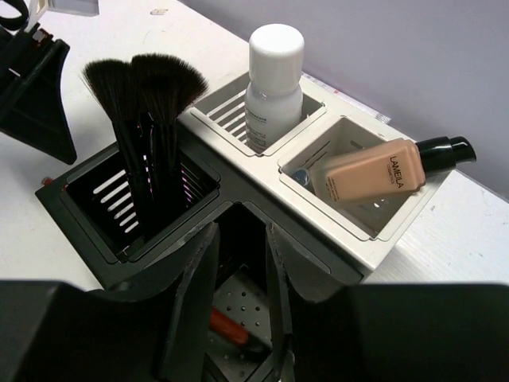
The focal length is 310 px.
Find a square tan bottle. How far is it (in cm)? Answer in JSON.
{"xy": [394, 167], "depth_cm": 19.4}
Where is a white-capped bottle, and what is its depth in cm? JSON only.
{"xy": [276, 44], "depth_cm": 19.3}
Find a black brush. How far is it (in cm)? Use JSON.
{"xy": [108, 77], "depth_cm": 19.7}
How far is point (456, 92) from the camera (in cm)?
34.6
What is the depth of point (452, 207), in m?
0.34
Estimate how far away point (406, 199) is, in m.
0.20
